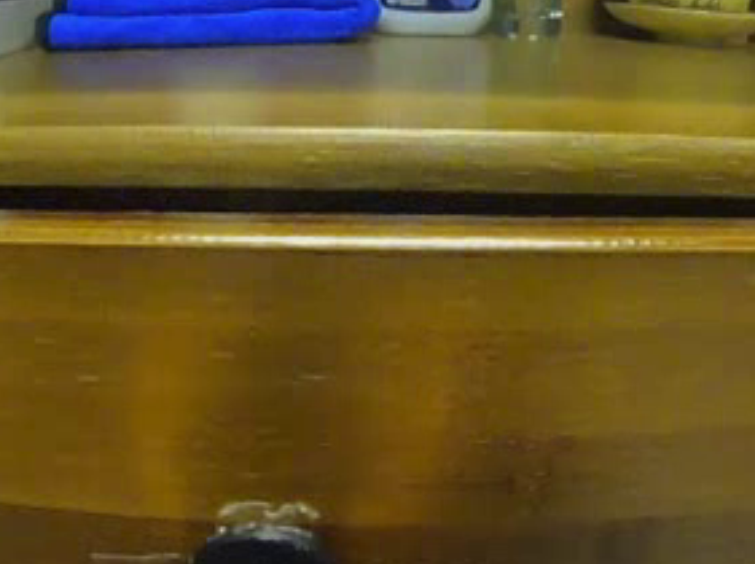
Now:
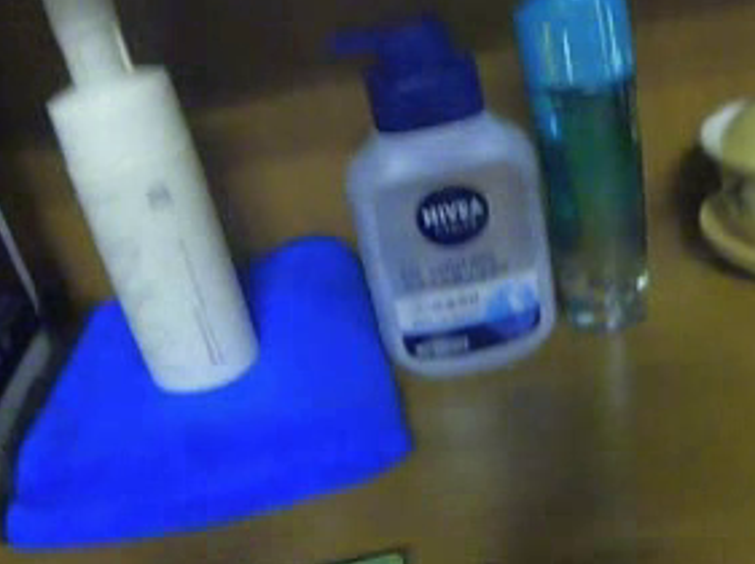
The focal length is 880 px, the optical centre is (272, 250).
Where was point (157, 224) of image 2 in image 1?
out of view
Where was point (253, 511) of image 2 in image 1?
[246, 44]
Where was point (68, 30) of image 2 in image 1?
out of view
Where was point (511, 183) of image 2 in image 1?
out of view
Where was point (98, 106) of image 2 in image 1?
out of view
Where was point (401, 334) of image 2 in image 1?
out of view
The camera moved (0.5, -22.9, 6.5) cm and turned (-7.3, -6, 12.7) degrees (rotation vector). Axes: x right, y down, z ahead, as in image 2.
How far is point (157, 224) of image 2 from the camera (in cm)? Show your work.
Match in image 1: out of view, so can't triangulate
Depth by eye ≈ 27.8 cm
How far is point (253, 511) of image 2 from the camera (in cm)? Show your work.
Match in image 1: (246, 44)
Lens distortion: too large to triangulate
Depth by eye ≈ 26.3 cm
